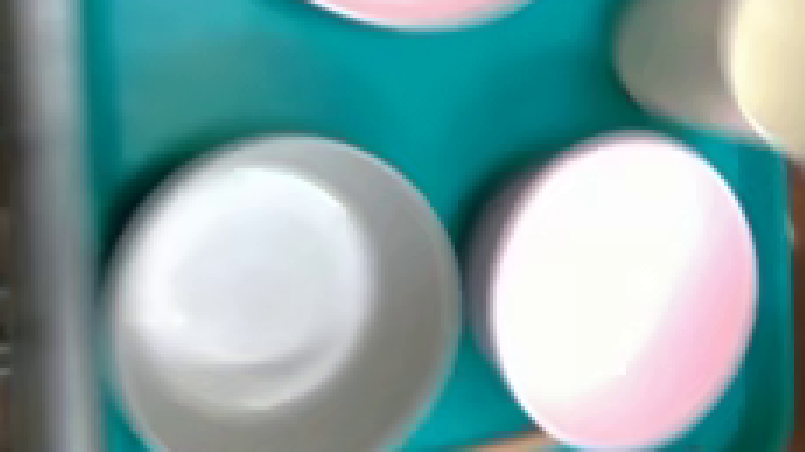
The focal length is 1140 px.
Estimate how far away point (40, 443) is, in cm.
32.9
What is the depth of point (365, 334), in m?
0.424
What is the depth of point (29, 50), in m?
0.298
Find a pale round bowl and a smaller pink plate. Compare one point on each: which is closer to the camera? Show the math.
Pale round bowl: at (281, 285), depth ≈ 42.1 cm
Smaller pink plate: at (617, 268), depth ≈ 46.7 cm
Compare the depths: 42.1 < 46.7
Closer to the camera: pale round bowl
